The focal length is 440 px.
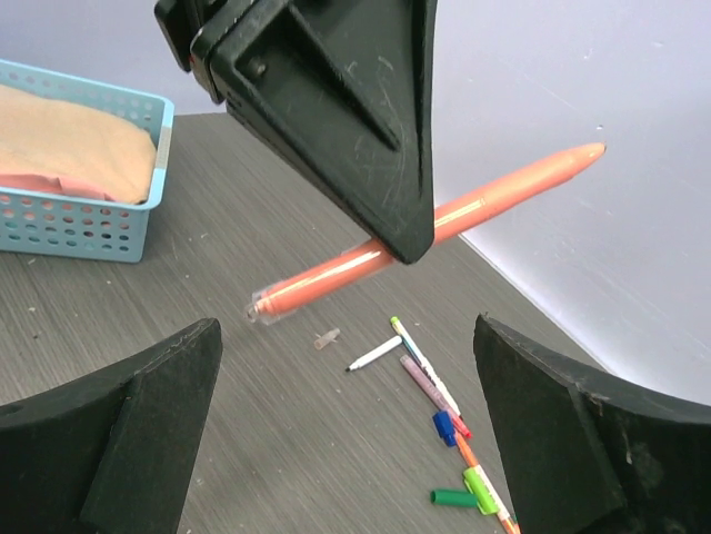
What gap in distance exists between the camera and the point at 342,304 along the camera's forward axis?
506 millimetres

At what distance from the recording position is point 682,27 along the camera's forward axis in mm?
468

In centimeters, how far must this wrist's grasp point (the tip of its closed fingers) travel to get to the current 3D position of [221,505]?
25.1

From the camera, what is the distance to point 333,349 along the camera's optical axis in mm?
457

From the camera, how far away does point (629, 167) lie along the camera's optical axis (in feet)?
1.77

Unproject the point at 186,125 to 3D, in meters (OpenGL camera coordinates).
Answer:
(-0.243, 0.218, -0.645)

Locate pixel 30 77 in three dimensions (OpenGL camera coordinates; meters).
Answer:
(-0.346, 0.211, -0.468)

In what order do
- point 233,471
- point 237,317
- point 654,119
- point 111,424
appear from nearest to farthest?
point 111,424 → point 233,471 → point 237,317 → point 654,119

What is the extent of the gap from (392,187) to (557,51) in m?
0.56

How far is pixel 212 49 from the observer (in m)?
0.10

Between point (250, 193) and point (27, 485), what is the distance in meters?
0.55

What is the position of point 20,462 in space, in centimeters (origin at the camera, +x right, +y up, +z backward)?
(-4.6, -2.6, -6.0)

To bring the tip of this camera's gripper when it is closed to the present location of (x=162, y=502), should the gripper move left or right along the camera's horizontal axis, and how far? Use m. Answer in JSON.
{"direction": "left", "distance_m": 0.043}

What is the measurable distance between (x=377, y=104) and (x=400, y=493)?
0.35 metres

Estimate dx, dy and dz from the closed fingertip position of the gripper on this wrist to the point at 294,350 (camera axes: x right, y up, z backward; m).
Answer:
(-0.053, -0.061, -0.290)

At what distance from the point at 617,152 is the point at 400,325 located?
13.81 inches

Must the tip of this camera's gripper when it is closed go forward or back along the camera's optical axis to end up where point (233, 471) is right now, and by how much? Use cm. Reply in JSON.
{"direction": "forward", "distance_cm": 19.2}

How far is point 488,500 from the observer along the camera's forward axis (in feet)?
1.28

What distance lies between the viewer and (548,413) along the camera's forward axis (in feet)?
0.30

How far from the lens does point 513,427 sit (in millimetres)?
112

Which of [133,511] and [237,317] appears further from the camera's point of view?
[237,317]

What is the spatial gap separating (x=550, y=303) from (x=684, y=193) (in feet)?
0.73

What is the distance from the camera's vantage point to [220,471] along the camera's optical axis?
33.8 cm

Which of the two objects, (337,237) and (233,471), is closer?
(233,471)

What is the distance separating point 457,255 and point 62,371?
1.682ft

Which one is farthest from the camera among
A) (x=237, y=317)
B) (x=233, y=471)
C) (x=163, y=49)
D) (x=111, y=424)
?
(x=163, y=49)

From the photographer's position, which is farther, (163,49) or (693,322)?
(163,49)
